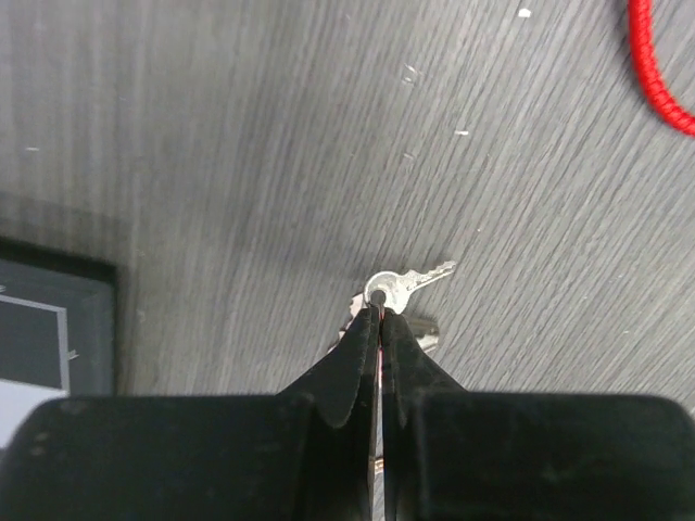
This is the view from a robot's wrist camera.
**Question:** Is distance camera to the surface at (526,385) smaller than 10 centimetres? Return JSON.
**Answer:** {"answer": false}

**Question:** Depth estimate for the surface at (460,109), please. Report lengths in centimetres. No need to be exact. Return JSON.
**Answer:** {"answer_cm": 13}

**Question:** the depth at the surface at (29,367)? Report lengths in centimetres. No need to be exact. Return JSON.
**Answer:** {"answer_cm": 16}

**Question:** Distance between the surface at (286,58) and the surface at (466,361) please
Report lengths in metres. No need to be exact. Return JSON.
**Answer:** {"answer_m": 0.12}

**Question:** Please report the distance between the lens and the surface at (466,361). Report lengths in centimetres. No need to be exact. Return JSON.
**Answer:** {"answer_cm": 18}

